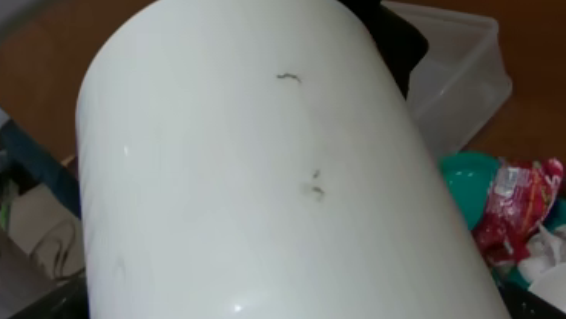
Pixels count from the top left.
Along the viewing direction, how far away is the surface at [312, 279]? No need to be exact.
Estimated at 66 millimeters.

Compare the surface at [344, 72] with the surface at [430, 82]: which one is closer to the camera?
It looks like the surface at [344, 72] is nearer.

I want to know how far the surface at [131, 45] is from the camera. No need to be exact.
About 96 millimeters from the camera.

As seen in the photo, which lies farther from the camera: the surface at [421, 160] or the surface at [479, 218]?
The surface at [479, 218], by depth.

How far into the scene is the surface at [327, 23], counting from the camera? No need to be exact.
Maybe 96 millimeters.

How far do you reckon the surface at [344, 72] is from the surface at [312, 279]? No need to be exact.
About 40 millimeters, straight-line.

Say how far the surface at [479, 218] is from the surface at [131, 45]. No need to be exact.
The distance is about 494 millimeters.

